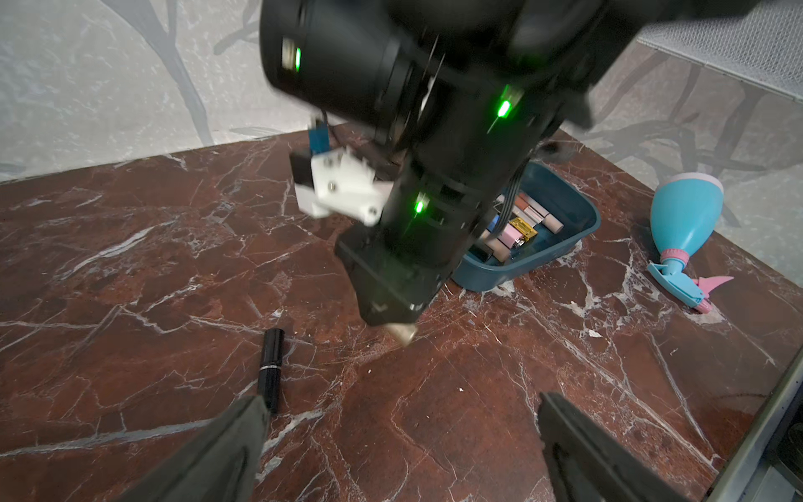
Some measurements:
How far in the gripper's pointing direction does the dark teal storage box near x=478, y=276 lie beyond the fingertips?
22.1 cm
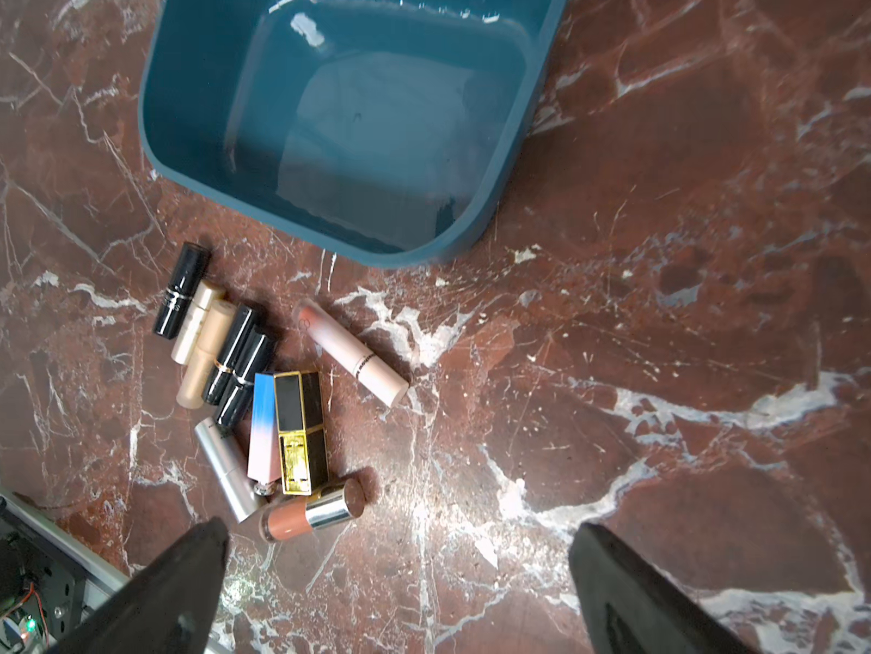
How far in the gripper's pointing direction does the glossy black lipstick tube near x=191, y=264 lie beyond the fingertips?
21.9 cm
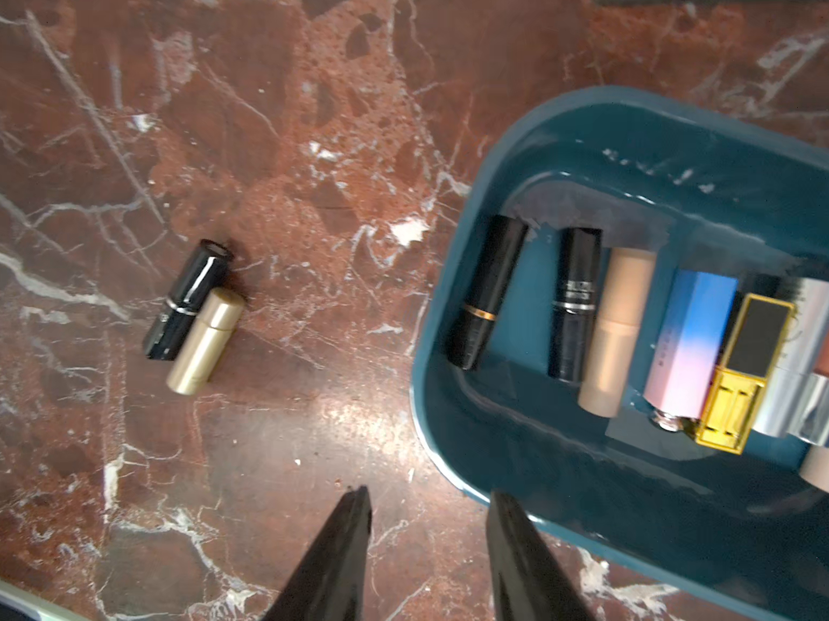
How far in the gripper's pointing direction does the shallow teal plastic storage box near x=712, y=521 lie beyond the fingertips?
6.4 cm
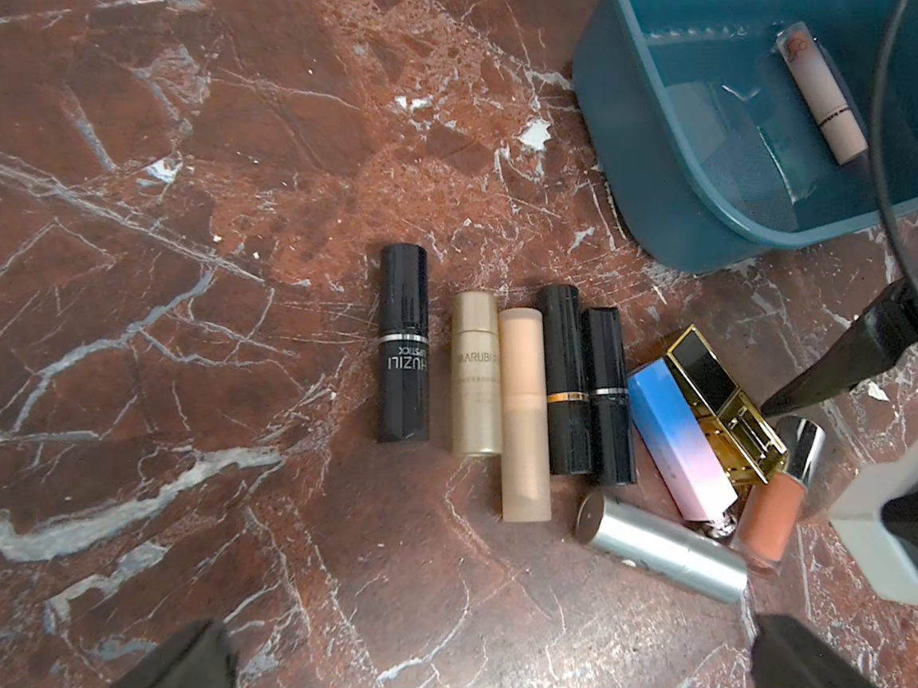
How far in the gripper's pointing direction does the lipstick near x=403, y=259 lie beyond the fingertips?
14.8 cm
